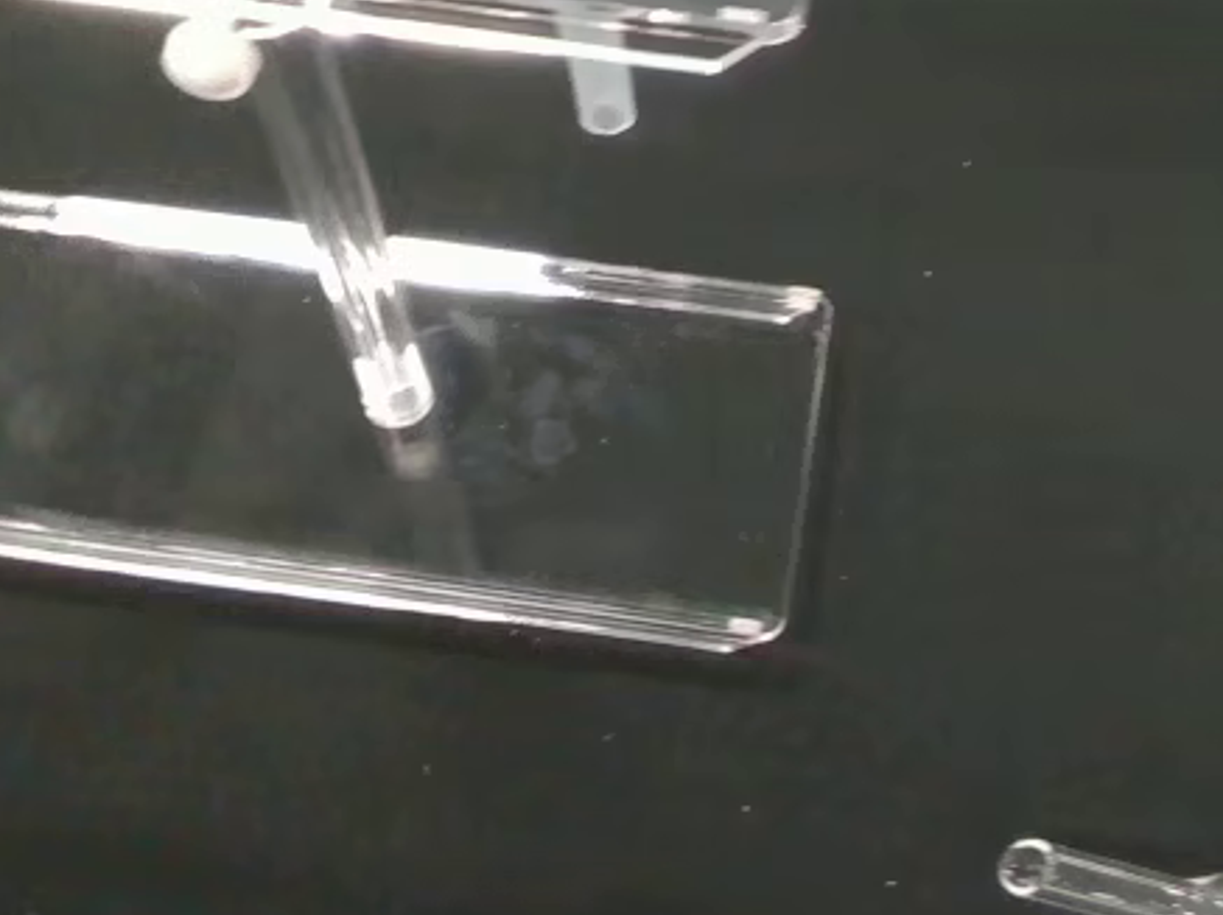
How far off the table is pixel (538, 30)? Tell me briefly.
Its height is 17.8 centimeters.
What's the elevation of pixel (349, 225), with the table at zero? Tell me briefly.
It's 7.6 centimeters up.
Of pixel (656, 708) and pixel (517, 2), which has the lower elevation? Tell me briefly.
Pixel (656, 708) is lower.
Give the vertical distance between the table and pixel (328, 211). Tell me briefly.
Its height is 8.3 centimeters.
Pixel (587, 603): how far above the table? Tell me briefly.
It's 0.0 centimeters up.
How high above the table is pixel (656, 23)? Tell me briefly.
Its height is 18.2 centimeters.
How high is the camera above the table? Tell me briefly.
It's 35.5 centimeters up.
